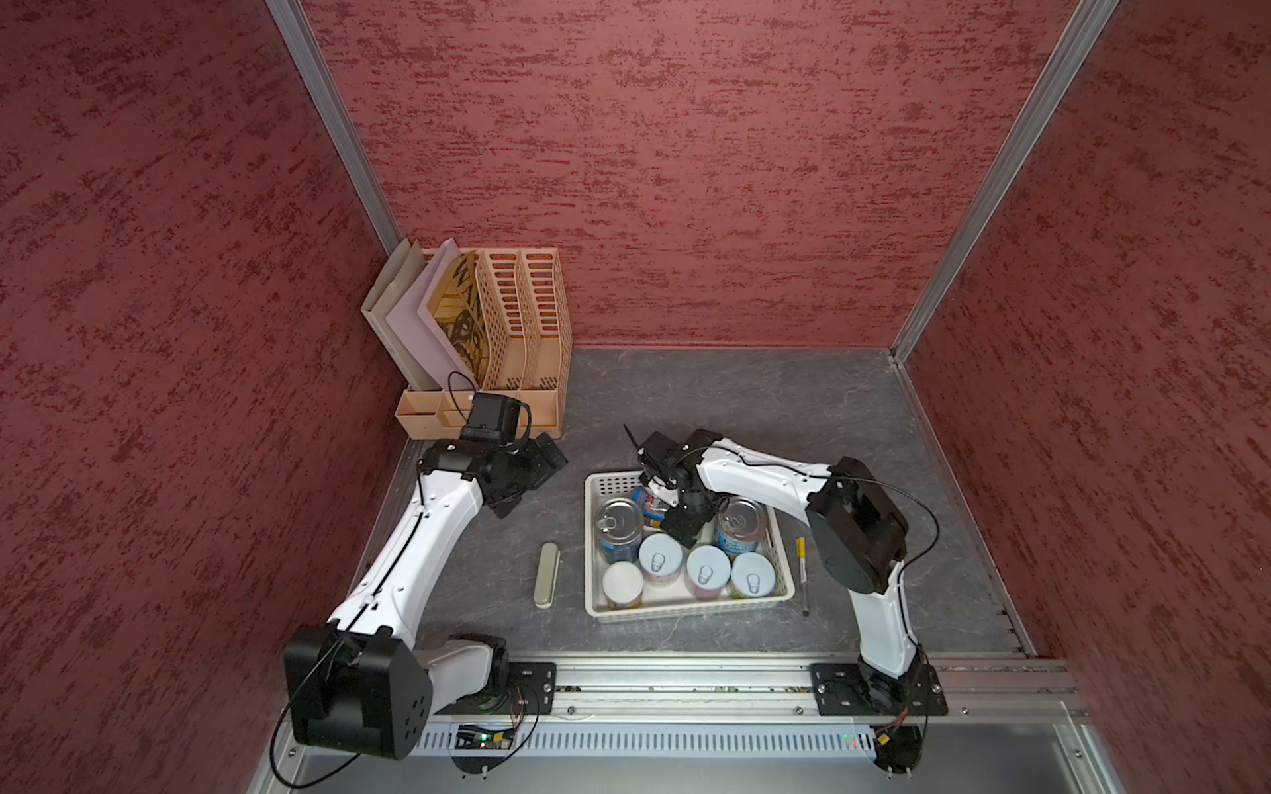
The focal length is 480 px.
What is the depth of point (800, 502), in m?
0.539
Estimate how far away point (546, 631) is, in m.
0.812
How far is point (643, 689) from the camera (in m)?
0.768
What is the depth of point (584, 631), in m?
0.811
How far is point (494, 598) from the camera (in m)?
0.847
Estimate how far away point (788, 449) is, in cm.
103.8
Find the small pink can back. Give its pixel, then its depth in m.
(707, 567), 0.819 m
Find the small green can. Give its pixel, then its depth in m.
(753, 577), 0.811 m
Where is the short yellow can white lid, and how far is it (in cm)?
(623, 583), 79.0 cm
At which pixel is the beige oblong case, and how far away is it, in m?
(547, 579), 0.830 m
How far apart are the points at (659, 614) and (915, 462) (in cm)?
63.9
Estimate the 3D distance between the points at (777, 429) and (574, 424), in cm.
46.0
